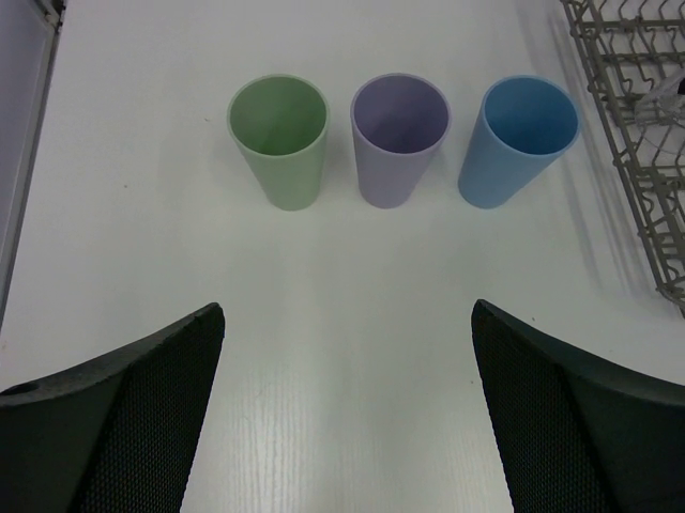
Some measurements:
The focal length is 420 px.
To have a horizontal scan of the image reach the green cup seen at (279, 114) before the blue cup seen at (529, 120), should it begin at the right or left edge?
Answer:
left
A bar sliding in from the left side of the image would reach which one last, the blue cup seen at (529, 120) or the green cup seen at (279, 114)?
Answer:
the blue cup
